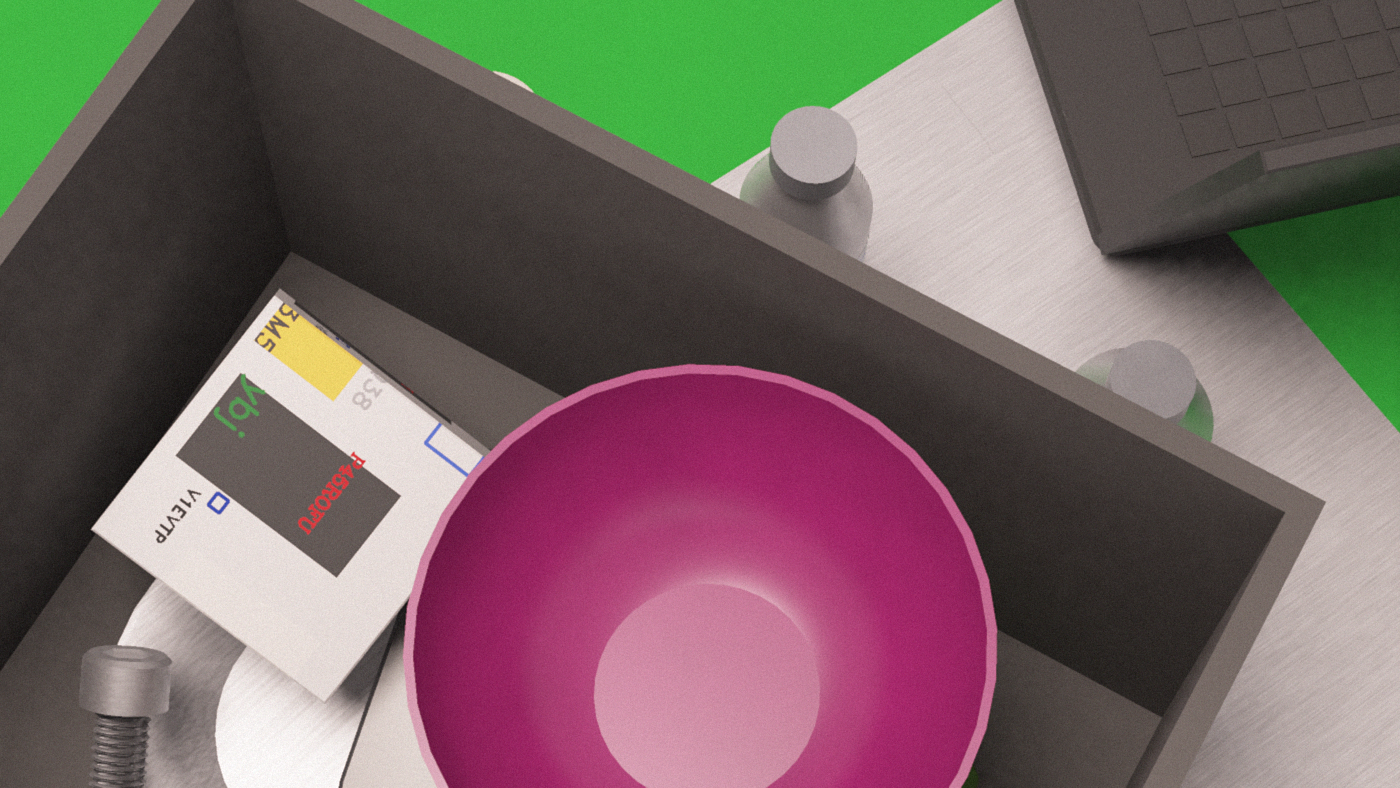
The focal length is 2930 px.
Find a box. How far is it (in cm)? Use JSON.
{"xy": [295, 496], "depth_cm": 101.4}
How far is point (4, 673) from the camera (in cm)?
108.1
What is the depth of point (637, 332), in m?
1.035
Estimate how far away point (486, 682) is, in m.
0.943
